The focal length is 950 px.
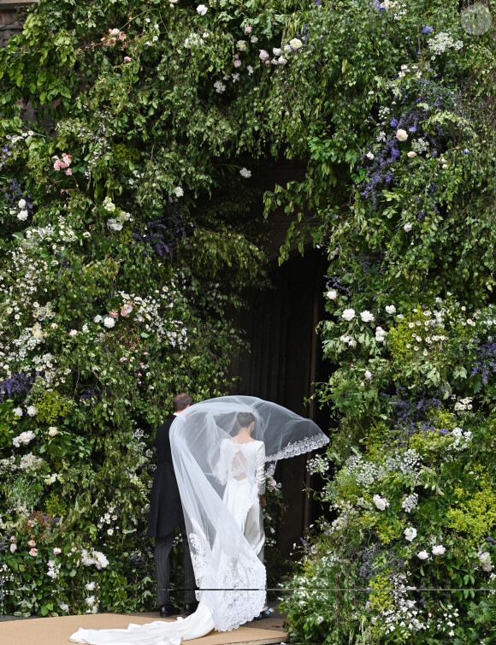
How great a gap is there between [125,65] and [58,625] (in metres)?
4.55

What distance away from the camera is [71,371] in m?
7.68

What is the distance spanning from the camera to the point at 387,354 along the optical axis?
23.2 ft

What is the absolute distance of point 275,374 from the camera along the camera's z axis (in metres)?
10.3

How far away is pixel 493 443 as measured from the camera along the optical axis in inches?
253

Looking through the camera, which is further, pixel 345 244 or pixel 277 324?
pixel 277 324

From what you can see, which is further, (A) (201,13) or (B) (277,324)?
(B) (277,324)

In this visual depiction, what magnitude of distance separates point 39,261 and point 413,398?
3.18 meters

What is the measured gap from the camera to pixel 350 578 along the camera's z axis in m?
6.42

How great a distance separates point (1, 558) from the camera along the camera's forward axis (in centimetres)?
716

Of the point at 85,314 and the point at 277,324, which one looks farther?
the point at 277,324

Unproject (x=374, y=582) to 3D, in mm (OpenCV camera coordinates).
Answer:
(841, 1719, 6285)

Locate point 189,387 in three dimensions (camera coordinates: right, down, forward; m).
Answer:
(-0.51, 0.57, 8.26)

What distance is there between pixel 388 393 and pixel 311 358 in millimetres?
3484

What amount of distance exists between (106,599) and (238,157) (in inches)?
167

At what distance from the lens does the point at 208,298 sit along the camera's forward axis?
888cm

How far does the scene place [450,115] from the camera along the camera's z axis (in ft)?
22.5

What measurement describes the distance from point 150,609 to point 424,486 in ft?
8.45

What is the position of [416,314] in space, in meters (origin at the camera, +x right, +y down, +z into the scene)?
(1.22, -0.06, 6.88)

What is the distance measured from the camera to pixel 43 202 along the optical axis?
824 centimetres

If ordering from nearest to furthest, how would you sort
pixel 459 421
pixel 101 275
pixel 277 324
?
pixel 459 421 → pixel 101 275 → pixel 277 324

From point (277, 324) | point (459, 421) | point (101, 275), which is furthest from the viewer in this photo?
point (277, 324)

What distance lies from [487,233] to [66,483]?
12.3 ft
